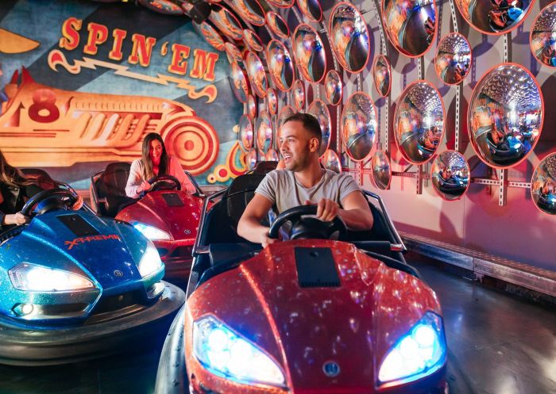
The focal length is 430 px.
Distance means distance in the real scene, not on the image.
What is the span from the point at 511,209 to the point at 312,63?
255cm

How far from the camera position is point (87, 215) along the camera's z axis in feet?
6.24

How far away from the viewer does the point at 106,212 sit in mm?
3150

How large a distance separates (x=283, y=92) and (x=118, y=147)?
2969 millimetres

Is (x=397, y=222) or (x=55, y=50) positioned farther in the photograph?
(x=55, y=50)

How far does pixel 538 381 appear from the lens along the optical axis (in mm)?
1474

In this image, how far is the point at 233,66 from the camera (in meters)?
7.03

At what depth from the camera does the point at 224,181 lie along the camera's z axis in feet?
24.5

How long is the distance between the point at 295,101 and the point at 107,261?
152 inches

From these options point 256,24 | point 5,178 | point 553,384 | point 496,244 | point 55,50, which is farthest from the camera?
point 55,50

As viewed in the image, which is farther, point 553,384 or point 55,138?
point 55,138

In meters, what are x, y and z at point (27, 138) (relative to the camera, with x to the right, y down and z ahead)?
(-3.78, -0.89, 6.52)

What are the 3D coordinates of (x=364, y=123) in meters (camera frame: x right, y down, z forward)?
(0.75, -0.64, 3.77)

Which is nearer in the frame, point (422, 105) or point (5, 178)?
point (5, 178)

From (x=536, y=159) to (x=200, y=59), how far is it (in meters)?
5.96

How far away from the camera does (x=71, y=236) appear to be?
5.53 ft

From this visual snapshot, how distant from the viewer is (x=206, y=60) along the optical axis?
7.29 metres

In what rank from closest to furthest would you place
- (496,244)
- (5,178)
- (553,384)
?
1. (553,384)
2. (5,178)
3. (496,244)

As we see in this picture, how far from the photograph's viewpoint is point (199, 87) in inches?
288

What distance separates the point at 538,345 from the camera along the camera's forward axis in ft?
5.82

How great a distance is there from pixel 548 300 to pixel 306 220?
1.80 metres

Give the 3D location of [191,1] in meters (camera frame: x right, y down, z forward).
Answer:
(-1.14, -2.60, 5.73)

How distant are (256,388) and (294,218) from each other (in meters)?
0.49
